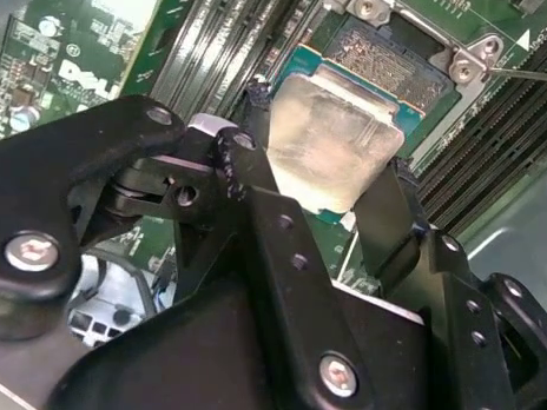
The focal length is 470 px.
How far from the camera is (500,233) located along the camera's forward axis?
0.218 m

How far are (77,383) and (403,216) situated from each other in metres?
0.097

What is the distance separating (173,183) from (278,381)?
0.182 ft

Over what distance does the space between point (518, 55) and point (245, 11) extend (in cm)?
10.6

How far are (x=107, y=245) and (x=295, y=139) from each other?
5.77 inches

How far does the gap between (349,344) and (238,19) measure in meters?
0.137

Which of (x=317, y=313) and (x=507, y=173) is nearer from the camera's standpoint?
(x=317, y=313)

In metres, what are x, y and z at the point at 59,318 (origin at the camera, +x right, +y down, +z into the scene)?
(-0.029, 0.015, 0.065)

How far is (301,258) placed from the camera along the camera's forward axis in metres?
0.081

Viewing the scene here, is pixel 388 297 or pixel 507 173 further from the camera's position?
pixel 507 173

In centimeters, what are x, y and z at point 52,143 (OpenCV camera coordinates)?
(-3.8, -1.1, 8.1)

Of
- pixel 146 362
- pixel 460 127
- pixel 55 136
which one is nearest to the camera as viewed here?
pixel 146 362

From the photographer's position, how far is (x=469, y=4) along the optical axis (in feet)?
0.534

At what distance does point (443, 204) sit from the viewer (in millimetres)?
218

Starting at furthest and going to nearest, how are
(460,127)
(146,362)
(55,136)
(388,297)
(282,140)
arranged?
1. (460,127)
2. (282,140)
3. (388,297)
4. (55,136)
5. (146,362)

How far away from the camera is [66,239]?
66mm

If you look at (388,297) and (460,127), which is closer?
(388,297)

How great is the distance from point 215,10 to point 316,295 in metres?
0.130

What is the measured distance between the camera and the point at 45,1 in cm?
17.2

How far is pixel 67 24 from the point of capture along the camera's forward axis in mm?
177

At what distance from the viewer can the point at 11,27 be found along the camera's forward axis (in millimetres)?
179

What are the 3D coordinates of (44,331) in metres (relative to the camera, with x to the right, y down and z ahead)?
(-0.030, 0.016, 0.063)

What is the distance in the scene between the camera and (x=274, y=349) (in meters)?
0.066
